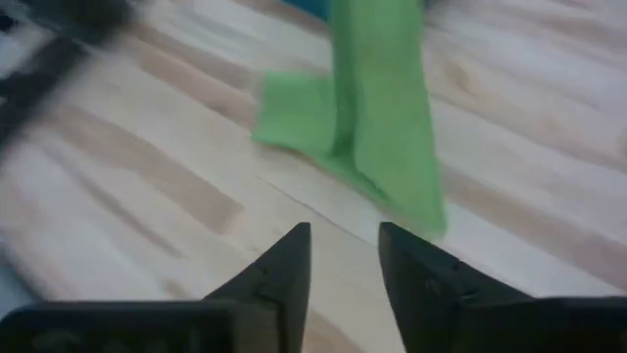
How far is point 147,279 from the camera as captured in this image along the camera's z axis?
1.282 ft

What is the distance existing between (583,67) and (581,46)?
30mm

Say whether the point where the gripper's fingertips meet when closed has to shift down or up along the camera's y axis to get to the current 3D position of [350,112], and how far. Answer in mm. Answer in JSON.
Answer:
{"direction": "up", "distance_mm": 103}

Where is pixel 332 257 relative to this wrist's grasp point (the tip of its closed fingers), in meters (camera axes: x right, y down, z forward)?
(0.010, 0.071, 0.251)

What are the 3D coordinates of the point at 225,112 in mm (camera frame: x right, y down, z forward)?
(-125, -93, 451)

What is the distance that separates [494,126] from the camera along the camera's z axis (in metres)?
0.375

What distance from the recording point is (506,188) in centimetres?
34.9

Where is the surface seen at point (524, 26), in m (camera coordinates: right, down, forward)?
(0.273, -0.196, 0.409)

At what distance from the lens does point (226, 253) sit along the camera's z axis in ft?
1.259

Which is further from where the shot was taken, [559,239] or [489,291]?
[559,239]

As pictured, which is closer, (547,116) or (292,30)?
(547,116)

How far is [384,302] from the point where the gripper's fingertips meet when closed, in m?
0.260

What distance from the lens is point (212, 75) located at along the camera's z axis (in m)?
0.478

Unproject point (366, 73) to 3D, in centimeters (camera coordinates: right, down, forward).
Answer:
(6.7, -13.3, 40.3)

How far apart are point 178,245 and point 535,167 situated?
429 millimetres

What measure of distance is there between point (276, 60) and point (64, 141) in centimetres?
35.3

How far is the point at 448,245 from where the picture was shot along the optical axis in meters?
0.342

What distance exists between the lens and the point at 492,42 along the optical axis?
1.347 ft

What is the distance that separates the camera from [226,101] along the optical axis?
457 mm

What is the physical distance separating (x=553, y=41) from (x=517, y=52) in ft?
0.144

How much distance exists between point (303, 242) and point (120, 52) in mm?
593

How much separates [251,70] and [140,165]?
0.208 meters

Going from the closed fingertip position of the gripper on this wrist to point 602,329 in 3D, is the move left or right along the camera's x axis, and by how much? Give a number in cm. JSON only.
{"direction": "right", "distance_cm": 2.2}

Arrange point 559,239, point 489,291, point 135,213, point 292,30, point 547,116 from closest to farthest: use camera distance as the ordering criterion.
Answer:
point 489,291 < point 559,239 < point 547,116 < point 135,213 < point 292,30

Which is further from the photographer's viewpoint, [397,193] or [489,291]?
[397,193]

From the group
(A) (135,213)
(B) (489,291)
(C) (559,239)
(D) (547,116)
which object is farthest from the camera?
(A) (135,213)

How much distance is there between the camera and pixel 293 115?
1.410 feet
